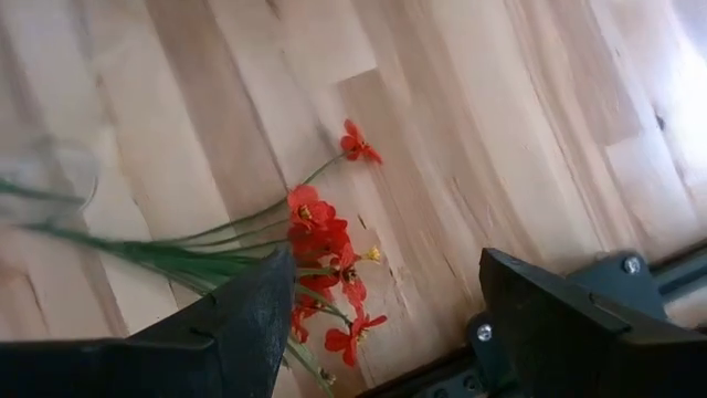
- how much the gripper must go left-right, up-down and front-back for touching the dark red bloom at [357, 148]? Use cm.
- 1.3 centimetres left, 0.2 centimetres up and 14.8 centimetres forward
